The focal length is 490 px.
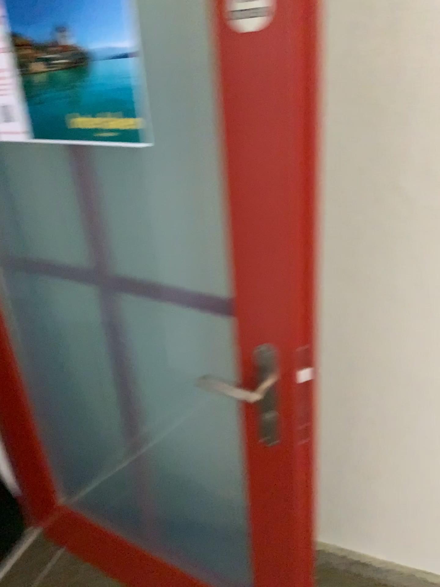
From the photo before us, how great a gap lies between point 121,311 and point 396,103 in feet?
2.50

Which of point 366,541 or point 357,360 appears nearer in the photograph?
point 357,360

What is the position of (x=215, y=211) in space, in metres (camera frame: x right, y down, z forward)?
(-0.01, -0.19, 1.24)

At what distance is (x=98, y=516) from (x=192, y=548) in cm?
35

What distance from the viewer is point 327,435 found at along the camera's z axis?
146 cm

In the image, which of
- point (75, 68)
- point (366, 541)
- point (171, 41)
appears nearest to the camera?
point (75, 68)

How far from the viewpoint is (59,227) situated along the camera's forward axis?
112 centimetres

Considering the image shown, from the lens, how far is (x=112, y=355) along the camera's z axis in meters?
1.19

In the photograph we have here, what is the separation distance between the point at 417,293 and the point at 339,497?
77 centimetres

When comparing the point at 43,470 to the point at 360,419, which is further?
the point at 43,470

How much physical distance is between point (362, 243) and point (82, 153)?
66cm

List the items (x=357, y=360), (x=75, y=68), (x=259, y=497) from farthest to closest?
(x=357, y=360)
(x=259, y=497)
(x=75, y=68)

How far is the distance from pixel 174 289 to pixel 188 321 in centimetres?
15

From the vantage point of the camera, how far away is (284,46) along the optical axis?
2.15 feet

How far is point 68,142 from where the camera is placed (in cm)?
96

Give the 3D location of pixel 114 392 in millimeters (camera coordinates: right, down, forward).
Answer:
(-267, 269, 1257)

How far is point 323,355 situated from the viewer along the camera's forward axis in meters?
1.34

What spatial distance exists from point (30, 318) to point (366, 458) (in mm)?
1057

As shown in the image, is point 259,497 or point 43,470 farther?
point 43,470

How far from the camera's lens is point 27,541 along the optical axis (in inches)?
70.7

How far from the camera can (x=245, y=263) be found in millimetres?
807

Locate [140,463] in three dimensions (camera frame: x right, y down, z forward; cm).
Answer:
(-23, 50, 140)

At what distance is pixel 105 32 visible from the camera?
2.81ft
